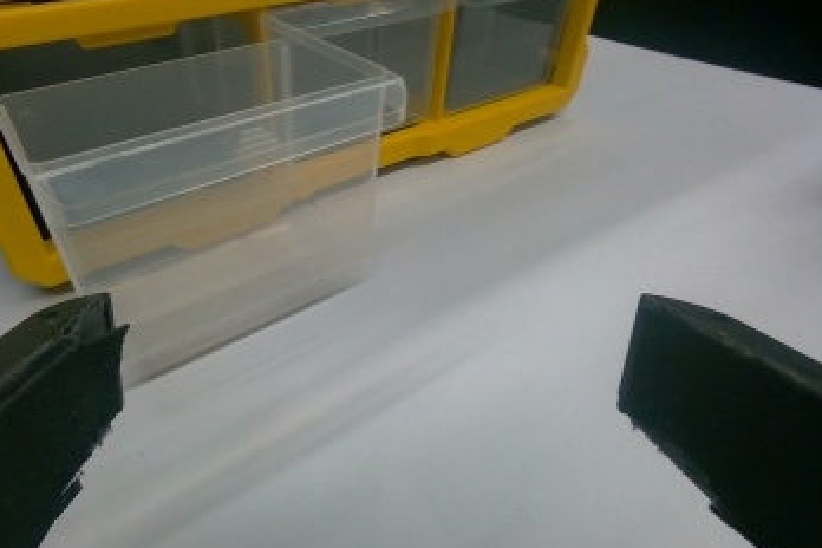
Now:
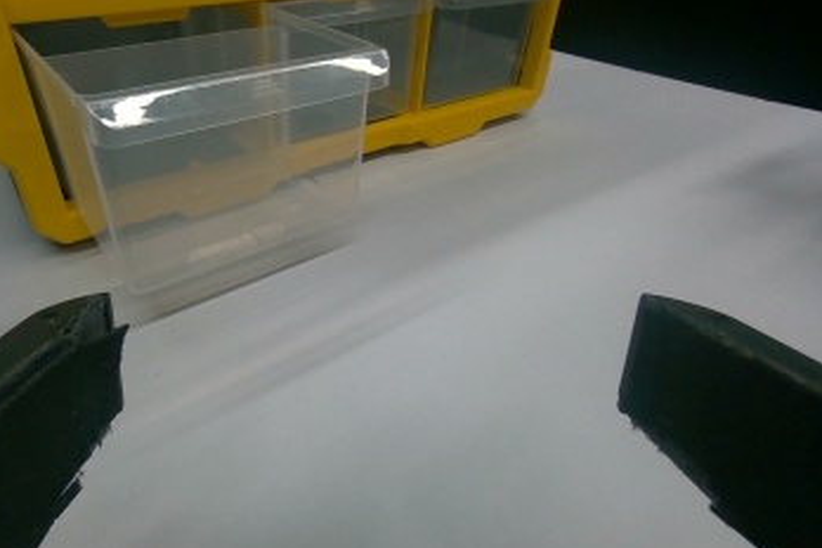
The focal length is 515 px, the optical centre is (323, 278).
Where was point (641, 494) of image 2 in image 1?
out of view
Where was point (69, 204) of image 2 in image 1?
[49, 245]
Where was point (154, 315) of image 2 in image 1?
[142, 376]
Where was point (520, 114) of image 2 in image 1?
[554, 114]
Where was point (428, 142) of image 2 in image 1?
[450, 152]
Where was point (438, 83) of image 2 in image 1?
[461, 84]
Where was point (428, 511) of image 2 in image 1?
out of view
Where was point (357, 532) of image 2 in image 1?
out of view
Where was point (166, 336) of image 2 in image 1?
[155, 404]
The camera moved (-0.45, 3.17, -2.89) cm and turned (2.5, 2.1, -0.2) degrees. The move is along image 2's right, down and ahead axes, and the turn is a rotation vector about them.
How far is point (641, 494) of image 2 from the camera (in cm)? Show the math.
Same point in image 1: out of view, so can't triangulate
Depth by eye ~ 16.6 cm
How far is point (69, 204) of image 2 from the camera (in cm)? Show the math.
Same point in image 1: (49, 245)
Lens distortion: small
With the camera's turn undone = (49, 245) rotated by (-2.5, -2.1, 0.2) degrees = (25, 266)
Parallax in y = 266 - 204 = 62 px
Pixels from centre = 266 - 278 = -12 px
Depth = (focal length * move down - pixels from centre * move ahead) / parallax = (515 * 3.17 - (-12) * (-2.89)) / 62 = (1632.55 - 34.68) / 62 = 1597.87 / 62 = 25.8 cm
